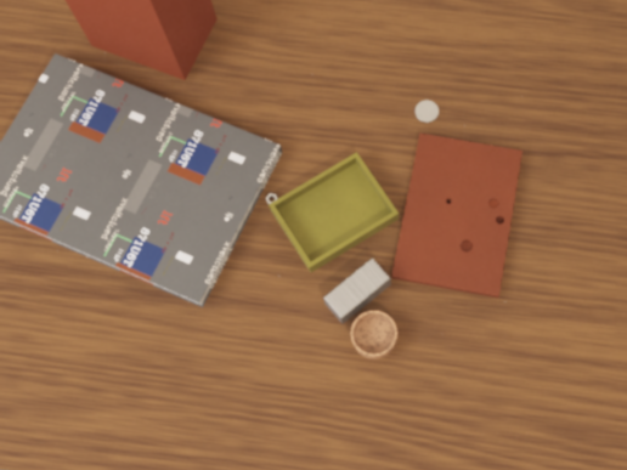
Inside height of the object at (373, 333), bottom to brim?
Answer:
approximately 15 millimetres
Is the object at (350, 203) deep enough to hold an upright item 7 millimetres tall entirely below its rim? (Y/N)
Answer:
Y
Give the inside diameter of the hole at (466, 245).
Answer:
approximately 12 millimetres
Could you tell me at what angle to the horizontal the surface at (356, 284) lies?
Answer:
approximately 0 deg
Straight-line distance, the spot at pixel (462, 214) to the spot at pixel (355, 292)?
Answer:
approximately 125 millimetres
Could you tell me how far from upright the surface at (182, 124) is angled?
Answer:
approximately 90 deg
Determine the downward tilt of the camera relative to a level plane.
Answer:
approximately 71 deg
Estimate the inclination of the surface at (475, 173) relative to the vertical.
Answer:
approximately 90 deg
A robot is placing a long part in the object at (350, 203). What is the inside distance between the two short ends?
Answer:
approximately 88 millimetres
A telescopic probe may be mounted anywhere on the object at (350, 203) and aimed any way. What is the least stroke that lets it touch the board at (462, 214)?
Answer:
approximately 4 millimetres
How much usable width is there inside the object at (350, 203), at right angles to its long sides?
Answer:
approximately 64 millimetres
